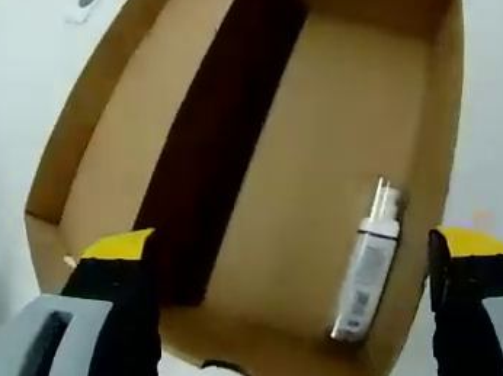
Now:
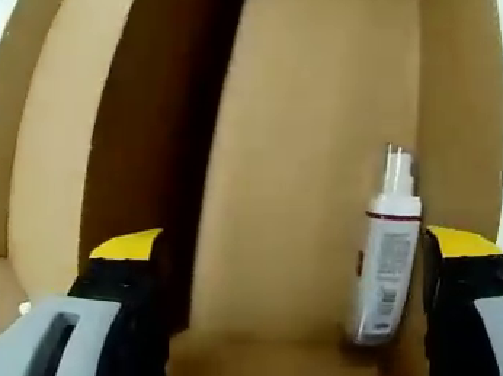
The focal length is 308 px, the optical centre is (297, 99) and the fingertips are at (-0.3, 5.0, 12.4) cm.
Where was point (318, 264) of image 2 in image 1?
[314, 266]
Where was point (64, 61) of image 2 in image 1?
[144, 91]
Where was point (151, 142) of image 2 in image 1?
[202, 158]
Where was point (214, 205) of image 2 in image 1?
[242, 210]
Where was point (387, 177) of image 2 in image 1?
[375, 204]
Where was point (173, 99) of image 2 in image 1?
[223, 130]
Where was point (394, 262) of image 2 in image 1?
[371, 270]
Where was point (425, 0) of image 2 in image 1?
[429, 67]
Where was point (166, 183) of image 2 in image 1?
[208, 189]
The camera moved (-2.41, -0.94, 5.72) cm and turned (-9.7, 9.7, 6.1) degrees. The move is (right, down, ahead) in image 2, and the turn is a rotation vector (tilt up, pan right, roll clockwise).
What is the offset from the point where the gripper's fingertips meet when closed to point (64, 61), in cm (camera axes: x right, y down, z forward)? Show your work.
Same point in image 1: (144, 91)
Lens distortion: too large to triangulate
Estimated depth ≈ 12.9 cm
Right of the camera ≈ -12.5 cm
Down from the camera ≈ -2.0 cm
Offset = (right, down, depth) - fingertips = (-12.5, -2.0, 12.9) - (-0.3, 5.0, 12.4) = (-12.2, -7.0, 0.5) cm
Is that point where the fingertips would close? no
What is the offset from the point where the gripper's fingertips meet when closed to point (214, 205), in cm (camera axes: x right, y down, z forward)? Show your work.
Same point in image 1: (242, 210)
Lens distortion: small
Corrected for the turn = (242, 210) rotated by (9.7, -9.7, -6.1) degrees = (200, 165)
Disparity in y = 165 - 205 = -40 px
Pixels from centre = 165 - 99 = 66 px
Depth = (focal length · move down - pixels from centre · move ahead) / disparity = (308 · (-0.94) - 66 · 5.72) / (-40) = (-289.52 - 377.52) / (-40) = -667.04 / (-40) = 16.7 cm
Right of the camera ≈ -4.8 cm
Down from the camera ≈ 6.2 cm
Offset = (right, down, depth) - fingertips = (-4.8, 6.2, 16.7) - (-0.3, 5.0, 12.4) = (-4.5, 1.2, 4.3) cm
Is that point where the fingertips would close? no
